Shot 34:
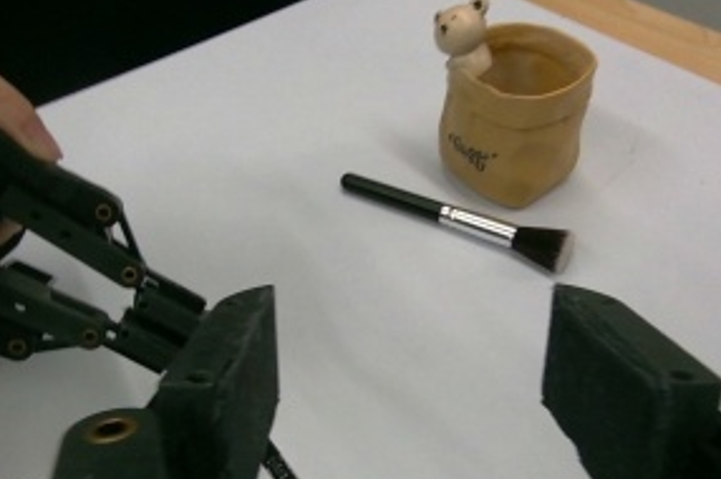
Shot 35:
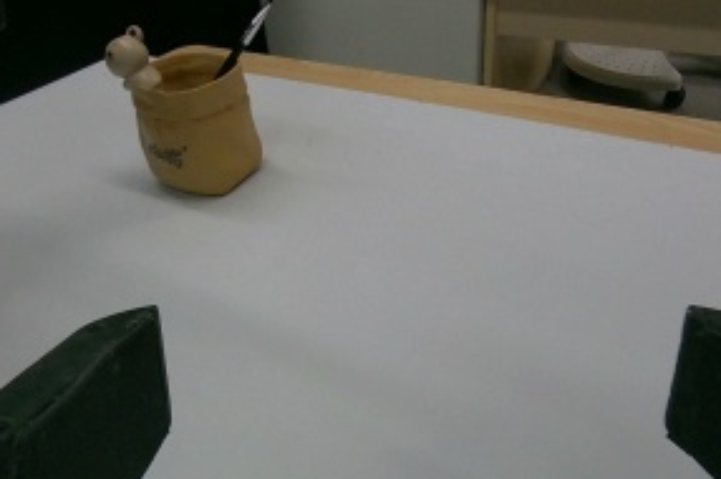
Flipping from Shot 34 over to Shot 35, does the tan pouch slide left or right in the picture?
left
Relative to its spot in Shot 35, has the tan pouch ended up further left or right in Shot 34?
right
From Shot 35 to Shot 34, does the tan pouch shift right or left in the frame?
right
